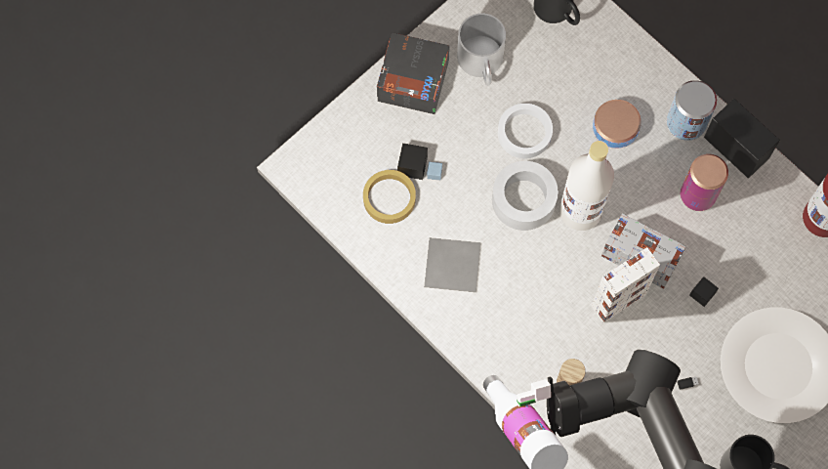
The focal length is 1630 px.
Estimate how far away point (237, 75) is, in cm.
380.4
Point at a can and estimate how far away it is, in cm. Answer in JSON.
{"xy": [704, 182], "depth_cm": 281.0}
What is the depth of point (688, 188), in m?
2.856
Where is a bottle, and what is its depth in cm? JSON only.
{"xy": [587, 189], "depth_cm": 272.4}
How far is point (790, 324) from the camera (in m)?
2.845
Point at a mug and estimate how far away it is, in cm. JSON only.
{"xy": [557, 11], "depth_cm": 299.1}
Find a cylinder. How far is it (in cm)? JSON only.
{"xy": [571, 371], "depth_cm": 274.1}
